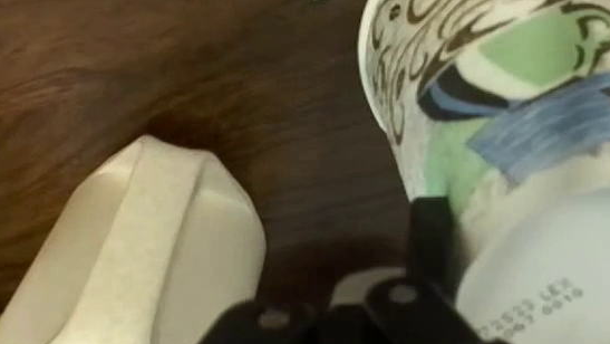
Prompt: Need depth of pixel (197, 198) from the camera.
Response: about 305 mm

Prompt: Need depth of pixel (347, 179) from the camera.
Response: about 318 mm

Prompt: Need depth of pixel (93, 324) from the camera.
Response: about 246 mm

Prompt: Need depth of pixel (54, 236) from the camera.
Response: about 308 mm

Prompt: Need depth of pixel (8, 126) from the camera.
Response: about 325 mm

Prompt: Need depth of pixel (446, 285) from the camera.
Response: about 141 mm

